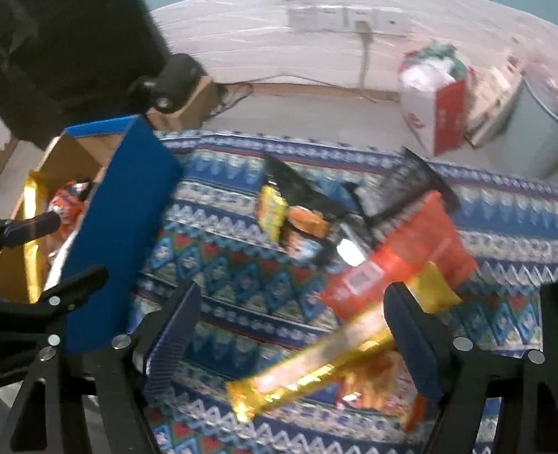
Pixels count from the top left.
Compared with pixel 459,265, is pixel 295,48 closer to the camera?
1. Yes
2. No
2
Between the crinkled orange snack bag located at 372,379 and pixel 472,351, how far is it?
1. 4 inches
2. 6 inches
2
how far is it pixel 295,48 to pixel 171,161
1. 51 inches
2. 26 inches
3. 36 inches
4. 18 inches
2
What distance separates the crinkled orange snack bag located at 372,379 from the camera?
1. 5 inches
2. 3 inches
3. 8 inches
3
So how far away from us is pixel 347,154 in this picture?
1. 9 inches
2. 12 inches
2
which is nearer, pixel 108,105 or pixel 171,161
1. pixel 171,161
2. pixel 108,105
1
